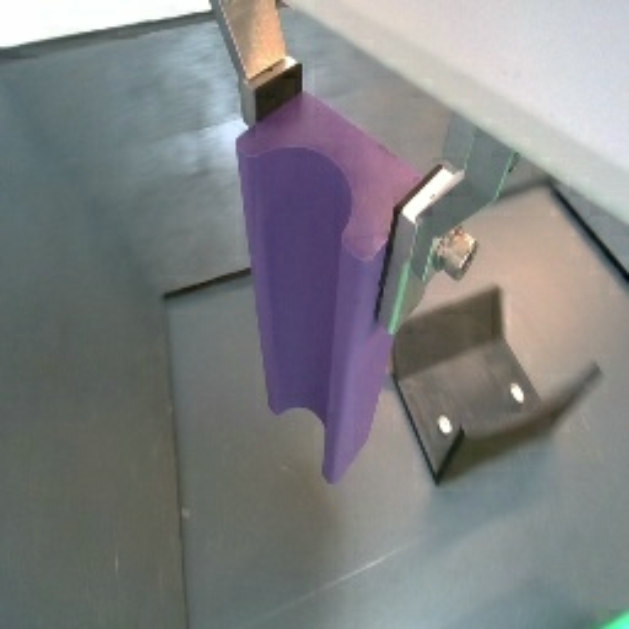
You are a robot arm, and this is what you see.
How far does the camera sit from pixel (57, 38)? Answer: 39.6 cm
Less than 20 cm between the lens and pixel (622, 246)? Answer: No
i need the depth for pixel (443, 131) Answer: 46.3 cm
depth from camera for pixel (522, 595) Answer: 28.2 cm
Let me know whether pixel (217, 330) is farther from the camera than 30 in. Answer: No
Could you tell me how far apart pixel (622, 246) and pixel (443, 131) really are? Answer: 22.3 cm
